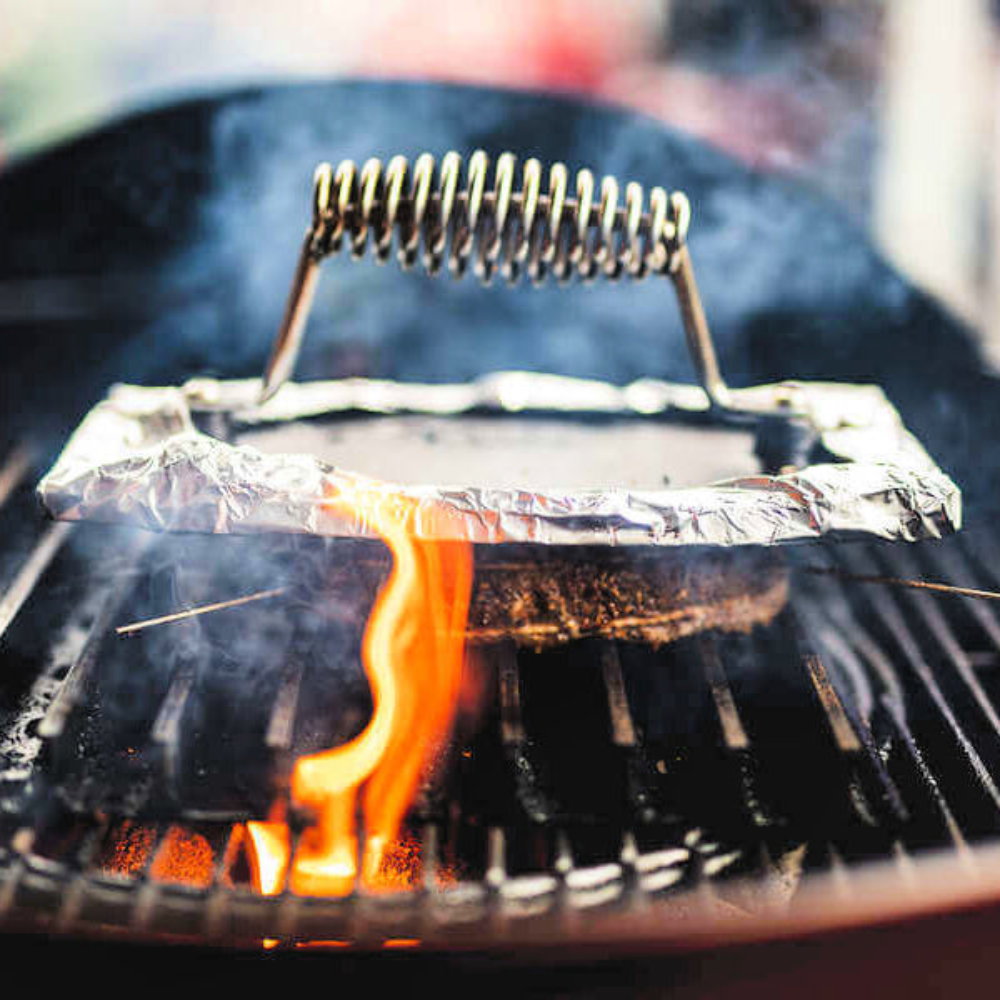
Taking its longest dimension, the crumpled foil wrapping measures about 21.5 centimetres.
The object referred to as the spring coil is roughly 9.7 centimetres long.
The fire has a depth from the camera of 35.7 centimetres.
